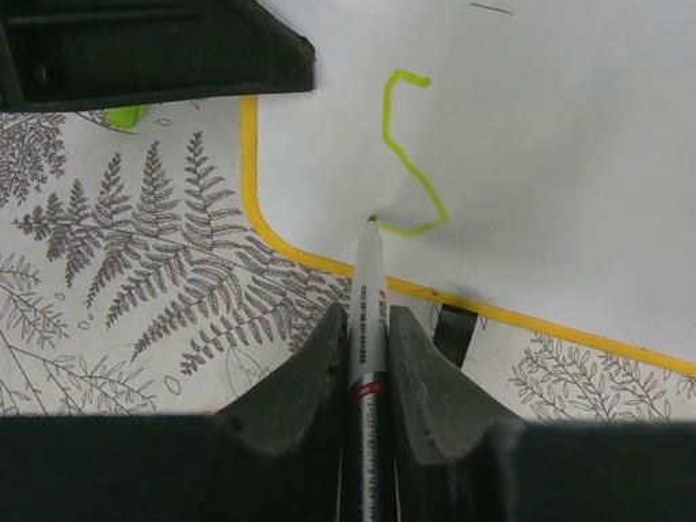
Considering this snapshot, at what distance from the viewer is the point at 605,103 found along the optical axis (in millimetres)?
154

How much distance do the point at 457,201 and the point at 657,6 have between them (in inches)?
3.07

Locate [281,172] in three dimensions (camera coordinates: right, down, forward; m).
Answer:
(-0.023, -0.030, 0.203)

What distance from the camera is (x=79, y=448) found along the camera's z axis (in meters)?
0.034

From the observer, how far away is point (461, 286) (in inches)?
8.31

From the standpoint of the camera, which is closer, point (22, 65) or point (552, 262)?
point (22, 65)

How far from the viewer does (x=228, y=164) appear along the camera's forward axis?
10.22 inches

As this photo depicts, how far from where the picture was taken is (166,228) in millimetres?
256

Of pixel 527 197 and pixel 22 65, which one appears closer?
pixel 22 65

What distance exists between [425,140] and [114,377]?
0.524 feet

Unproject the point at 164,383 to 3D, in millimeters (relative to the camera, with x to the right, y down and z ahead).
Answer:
(-74, 49, 242)

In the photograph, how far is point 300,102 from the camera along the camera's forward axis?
184 mm

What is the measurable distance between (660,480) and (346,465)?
0.256 feet

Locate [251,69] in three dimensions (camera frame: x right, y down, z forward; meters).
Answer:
(-0.028, -0.055, 0.170)

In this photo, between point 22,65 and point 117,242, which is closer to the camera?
point 22,65

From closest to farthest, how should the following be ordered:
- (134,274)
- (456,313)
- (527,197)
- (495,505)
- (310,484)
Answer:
(495,505), (310,484), (527,197), (456,313), (134,274)

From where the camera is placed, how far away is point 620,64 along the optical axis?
0.147 meters

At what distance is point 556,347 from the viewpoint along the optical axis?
0.233m

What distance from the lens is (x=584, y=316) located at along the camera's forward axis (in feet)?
0.663

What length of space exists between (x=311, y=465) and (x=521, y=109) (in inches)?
5.09

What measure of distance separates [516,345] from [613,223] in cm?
7.5

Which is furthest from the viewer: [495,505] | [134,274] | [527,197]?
[134,274]

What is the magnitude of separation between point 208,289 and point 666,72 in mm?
184
